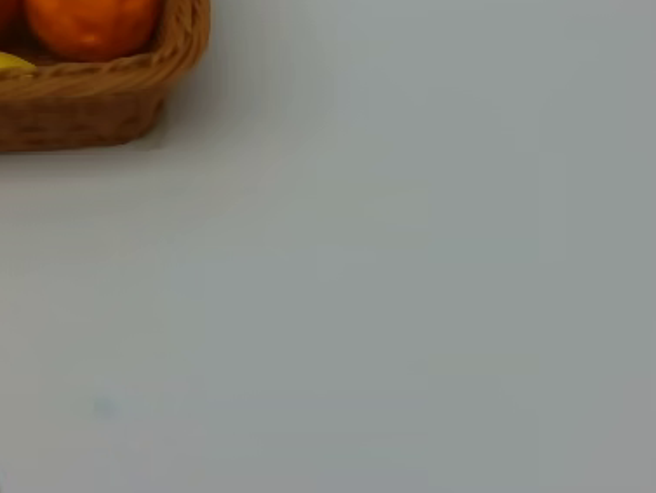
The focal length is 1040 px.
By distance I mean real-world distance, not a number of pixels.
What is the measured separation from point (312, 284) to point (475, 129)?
130mm

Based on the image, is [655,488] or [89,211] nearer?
[655,488]

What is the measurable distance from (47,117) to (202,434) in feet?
0.568

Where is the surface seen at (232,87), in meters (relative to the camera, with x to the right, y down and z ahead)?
(-0.050, -0.083, 0.548)

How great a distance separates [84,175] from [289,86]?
119mm

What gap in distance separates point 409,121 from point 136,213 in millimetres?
146

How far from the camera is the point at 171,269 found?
1.509ft

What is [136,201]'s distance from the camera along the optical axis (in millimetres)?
489

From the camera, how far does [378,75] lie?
21.83 inches

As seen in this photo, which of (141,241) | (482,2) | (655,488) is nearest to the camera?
(655,488)

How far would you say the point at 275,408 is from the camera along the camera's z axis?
41.0 centimetres

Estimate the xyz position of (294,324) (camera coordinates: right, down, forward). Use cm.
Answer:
(-1.4, 3.3, 43.9)

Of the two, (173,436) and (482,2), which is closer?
(173,436)

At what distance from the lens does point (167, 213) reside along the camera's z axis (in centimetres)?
48.3

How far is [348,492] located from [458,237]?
5.45 inches

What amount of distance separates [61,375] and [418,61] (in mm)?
259

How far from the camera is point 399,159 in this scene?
0.509 m

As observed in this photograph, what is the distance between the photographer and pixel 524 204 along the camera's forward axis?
1.603 feet

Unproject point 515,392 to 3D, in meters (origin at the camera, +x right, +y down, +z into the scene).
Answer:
(0.074, 0.058, 0.416)

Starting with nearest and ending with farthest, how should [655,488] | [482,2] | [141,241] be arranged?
[655,488] → [141,241] → [482,2]

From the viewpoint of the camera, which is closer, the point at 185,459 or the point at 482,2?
the point at 185,459

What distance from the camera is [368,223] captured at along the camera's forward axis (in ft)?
1.574

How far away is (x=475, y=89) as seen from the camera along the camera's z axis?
0.546 metres
